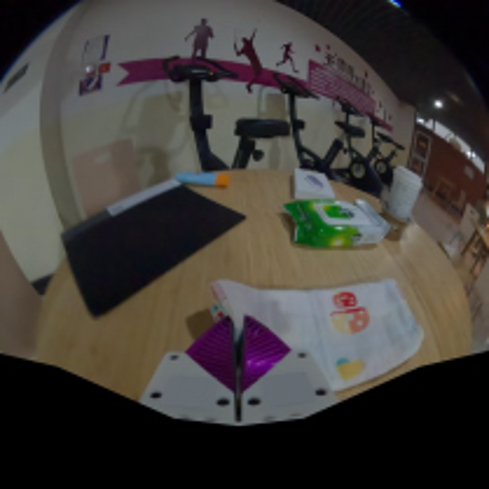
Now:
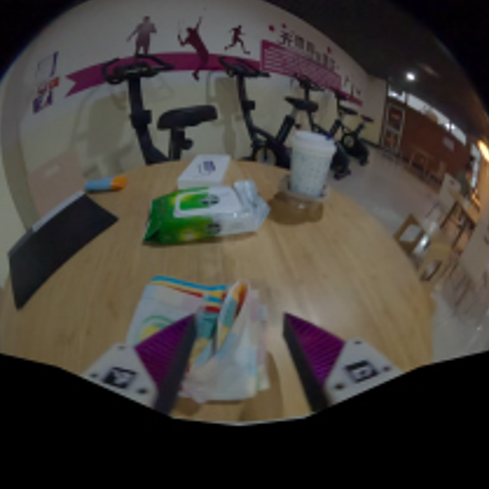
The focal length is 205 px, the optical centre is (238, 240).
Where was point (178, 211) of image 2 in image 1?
[328, 219]
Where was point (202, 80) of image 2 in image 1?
[254, 94]
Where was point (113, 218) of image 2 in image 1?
[239, 215]
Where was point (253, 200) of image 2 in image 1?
[376, 217]
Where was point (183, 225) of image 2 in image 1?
[336, 232]
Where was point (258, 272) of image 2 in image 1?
[391, 275]
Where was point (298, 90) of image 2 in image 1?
[339, 113]
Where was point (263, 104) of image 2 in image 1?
[307, 124]
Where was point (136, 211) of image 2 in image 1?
[263, 212]
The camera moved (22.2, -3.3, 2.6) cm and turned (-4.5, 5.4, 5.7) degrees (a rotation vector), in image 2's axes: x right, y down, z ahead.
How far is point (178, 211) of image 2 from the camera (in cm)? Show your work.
Same point in image 1: (328, 219)
Lens distortion: too large to triangulate
Estimated depth ≈ 33.0 cm
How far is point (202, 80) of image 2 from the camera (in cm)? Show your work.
Same point in image 1: (254, 94)
Lens distortion: too large to triangulate
Estimated depth ≈ 159.4 cm
